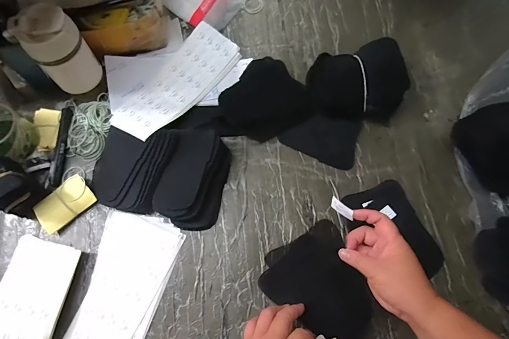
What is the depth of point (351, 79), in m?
0.488
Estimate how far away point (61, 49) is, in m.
0.465
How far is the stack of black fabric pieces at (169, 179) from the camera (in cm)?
49.8
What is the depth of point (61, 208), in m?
0.502
